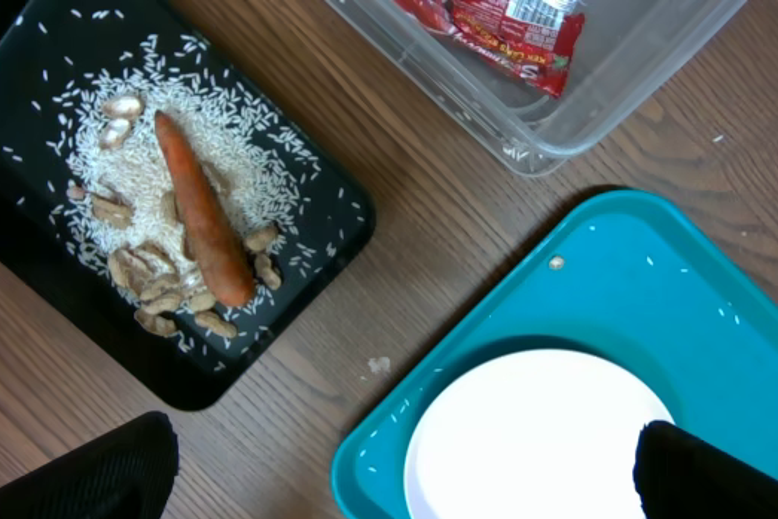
teleop here, will the orange carrot stick fit between the pads at 0.5 in open? Answer: Nope
Tell me how long the orange carrot stick is, end to end. Answer: 5.3 in
Compute the norm of the vector from the orange carrot stick near column 216, row 244 to the teal tray near column 649, row 304. Answer: 11.1 in
